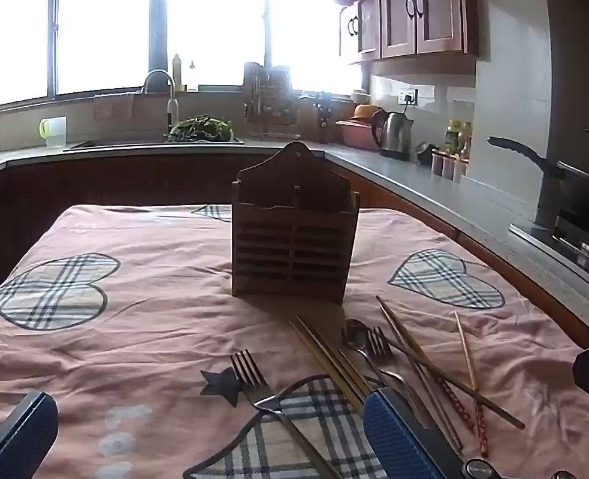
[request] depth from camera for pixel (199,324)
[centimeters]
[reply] 37.9 centimeters
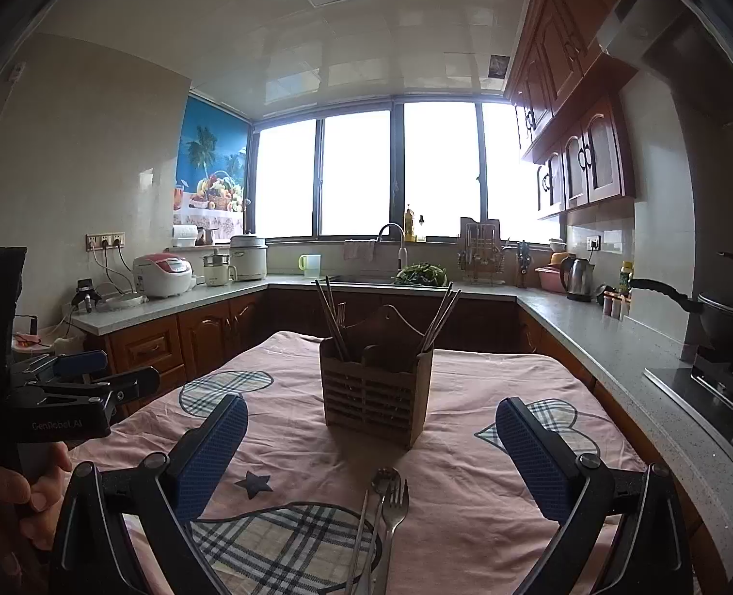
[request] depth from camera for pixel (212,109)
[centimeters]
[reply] 185.0 centimeters
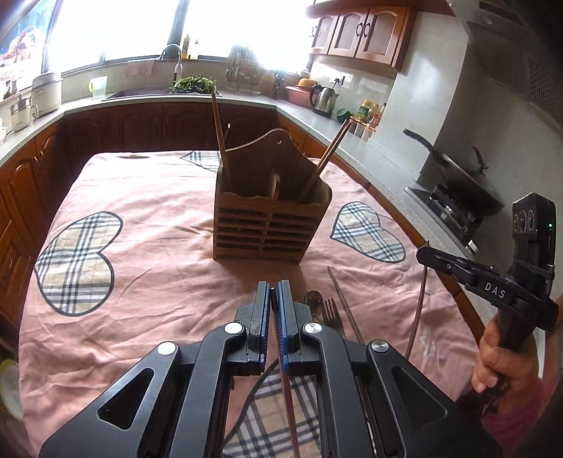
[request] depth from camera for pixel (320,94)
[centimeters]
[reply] 132.7 centimeters
